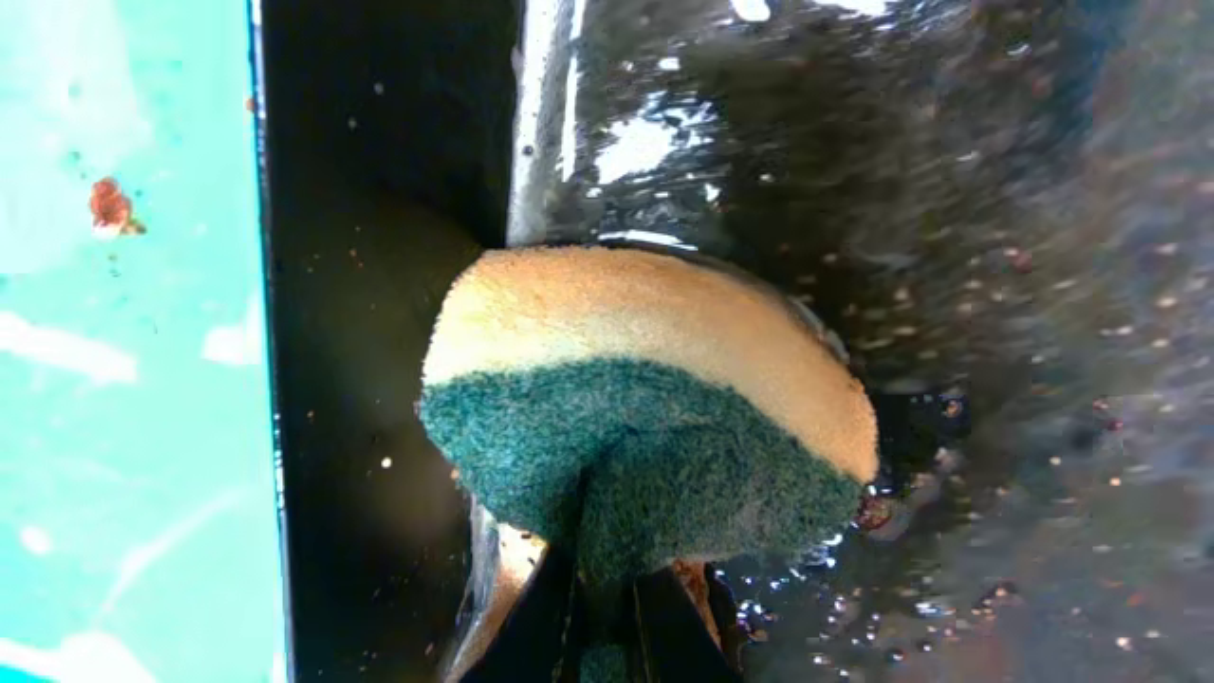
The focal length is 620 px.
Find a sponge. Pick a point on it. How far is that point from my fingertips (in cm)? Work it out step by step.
Where the fingertips would meet: at (600, 565), depth ~ 9.5 cm
Sponge: at (645, 410), depth ~ 7.6 cm
Ahead = object depth - fingertip depth = 7.6 - 9.5 = -1.9 cm
Right of the fingertips ~ 0.6 cm
Down from the fingertips ~ -2.6 cm
Distance = sqrt(ahead**2 + right**2 + down**2) = sqrt((-1.9)**2 + 0.6**2 + (-2.6)**2) = 3.3 cm
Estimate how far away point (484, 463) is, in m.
0.08
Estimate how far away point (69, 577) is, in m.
0.14
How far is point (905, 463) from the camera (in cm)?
8.8
